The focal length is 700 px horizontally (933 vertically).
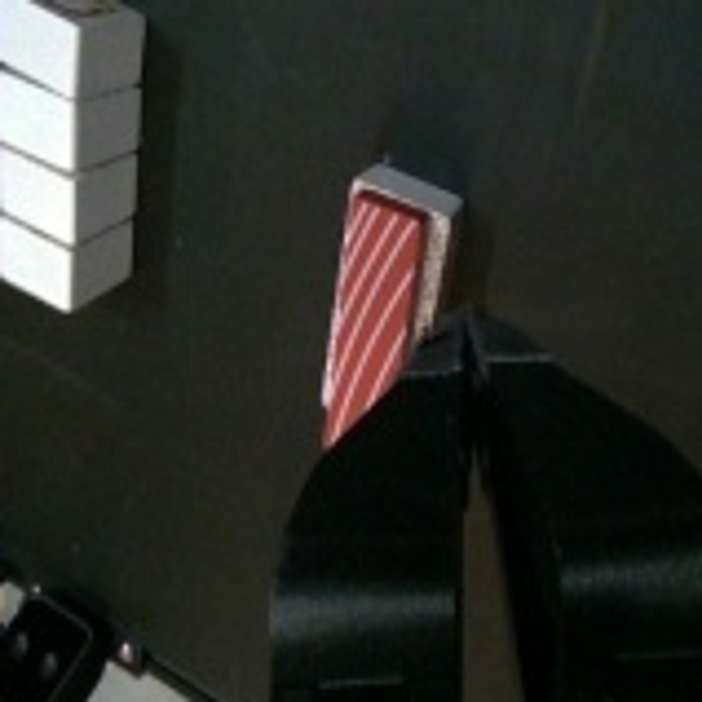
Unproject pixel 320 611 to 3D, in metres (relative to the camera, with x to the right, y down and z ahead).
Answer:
(-0.003, 0.020, 0.075)

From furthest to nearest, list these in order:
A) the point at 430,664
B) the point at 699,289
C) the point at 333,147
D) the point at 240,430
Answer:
the point at 240,430 → the point at 333,147 → the point at 699,289 → the point at 430,664

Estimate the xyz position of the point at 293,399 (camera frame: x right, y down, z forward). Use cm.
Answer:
(-2.3, 1.5, 30.2)

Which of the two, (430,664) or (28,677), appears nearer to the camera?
(430,664)

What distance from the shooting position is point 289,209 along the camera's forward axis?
0.28m

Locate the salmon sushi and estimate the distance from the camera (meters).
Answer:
[381, 298], 0.237 meters

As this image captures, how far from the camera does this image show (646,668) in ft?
0.23

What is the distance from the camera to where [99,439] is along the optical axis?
14.13 inches

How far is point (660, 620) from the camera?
0.07m

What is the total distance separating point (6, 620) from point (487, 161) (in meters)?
0.33

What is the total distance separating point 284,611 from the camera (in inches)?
2.95

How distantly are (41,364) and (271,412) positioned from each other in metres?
0.13

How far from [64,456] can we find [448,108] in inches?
9.67

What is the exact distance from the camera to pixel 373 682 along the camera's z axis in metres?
0.07

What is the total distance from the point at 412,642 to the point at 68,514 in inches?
13.66

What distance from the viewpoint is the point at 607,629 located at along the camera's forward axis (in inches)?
2.79

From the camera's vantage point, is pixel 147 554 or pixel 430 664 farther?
pixel 147 554

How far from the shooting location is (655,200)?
0.22 meters
